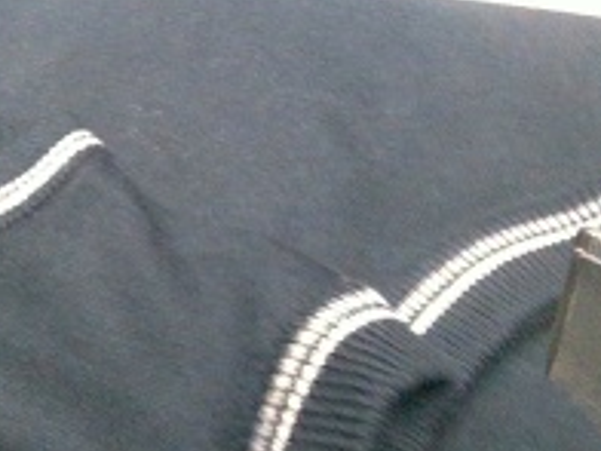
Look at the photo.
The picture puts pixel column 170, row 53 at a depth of 248 millimetres.
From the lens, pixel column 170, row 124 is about 218 millimetres away.
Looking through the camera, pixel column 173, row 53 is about 248 millimetres away.
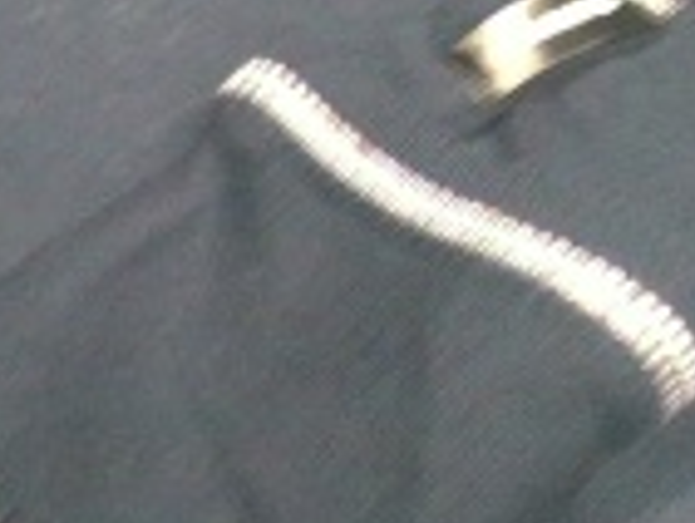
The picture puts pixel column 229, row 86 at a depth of 216 millimetres.
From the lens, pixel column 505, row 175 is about 221 millimetres away.
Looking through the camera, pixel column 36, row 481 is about 146 millimetres away.
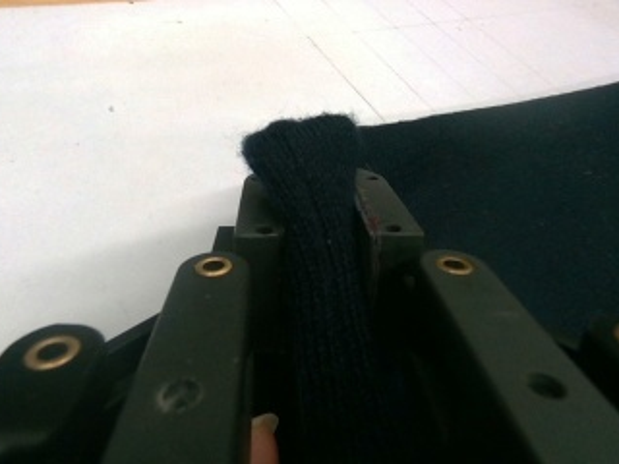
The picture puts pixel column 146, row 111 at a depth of 163 millimetres.
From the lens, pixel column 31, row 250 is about 118 millimetres away.
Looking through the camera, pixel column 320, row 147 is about 117 millimetres away.
